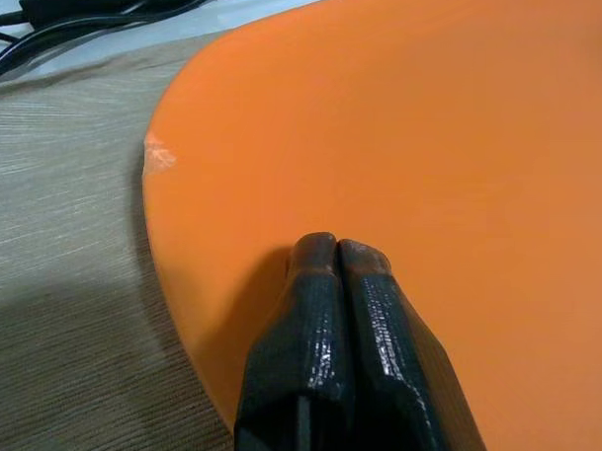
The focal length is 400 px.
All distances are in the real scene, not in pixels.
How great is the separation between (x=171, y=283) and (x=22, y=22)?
28.4 centimetres

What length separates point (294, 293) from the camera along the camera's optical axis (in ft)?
0.23

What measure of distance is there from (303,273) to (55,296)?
73 mm

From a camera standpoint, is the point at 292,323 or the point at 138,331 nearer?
the point at 292,323

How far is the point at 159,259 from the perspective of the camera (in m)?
0.10

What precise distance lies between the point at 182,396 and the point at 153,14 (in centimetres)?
28.3

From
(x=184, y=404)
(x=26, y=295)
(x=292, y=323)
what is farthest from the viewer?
(x=26, y=295)

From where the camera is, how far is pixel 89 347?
0.315 feet

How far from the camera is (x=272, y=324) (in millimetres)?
67

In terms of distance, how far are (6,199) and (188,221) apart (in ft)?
0.24

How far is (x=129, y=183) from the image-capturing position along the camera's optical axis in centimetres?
13.2

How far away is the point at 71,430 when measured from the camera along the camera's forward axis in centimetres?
8.4

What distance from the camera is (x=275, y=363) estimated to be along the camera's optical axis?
5.9 cm

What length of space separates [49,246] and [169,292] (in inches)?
1.90

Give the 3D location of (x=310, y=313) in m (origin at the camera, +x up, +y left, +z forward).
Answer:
(-0.014, -0.002, 0.064)

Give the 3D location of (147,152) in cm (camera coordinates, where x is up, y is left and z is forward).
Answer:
(2.2, 4.7, 12.5)

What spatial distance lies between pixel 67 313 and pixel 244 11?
9.64 inches

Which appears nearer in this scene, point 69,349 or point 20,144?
point 69,349

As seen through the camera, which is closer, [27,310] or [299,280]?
[299,280]

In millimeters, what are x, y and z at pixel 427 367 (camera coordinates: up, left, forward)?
(-21, -19, 61)

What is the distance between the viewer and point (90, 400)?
88 mm

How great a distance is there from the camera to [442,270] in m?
0.10

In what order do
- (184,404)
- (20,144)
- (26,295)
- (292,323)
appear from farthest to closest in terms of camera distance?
(20,144), (26,295), (184,404), (292,323)
